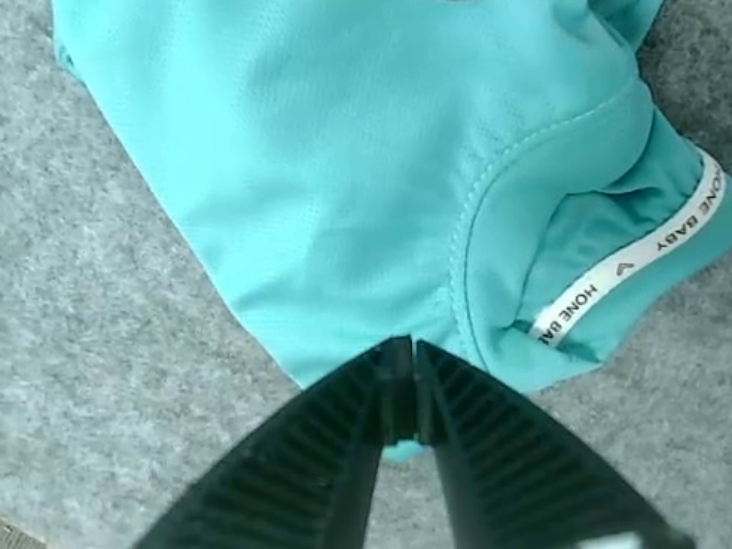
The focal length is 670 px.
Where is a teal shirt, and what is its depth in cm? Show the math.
Location: (322, 122)
Endpoints: (118, 137), (683, 137)
Span in the image = 683 - 118 = 565 px
Real span ≈ 14.3 cm
Distance = focal length × real span / span in the image = 670 × 14.3 / 565 = 17.0 cm
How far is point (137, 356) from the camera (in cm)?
21.9
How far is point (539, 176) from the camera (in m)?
0.173
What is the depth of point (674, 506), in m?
0.218
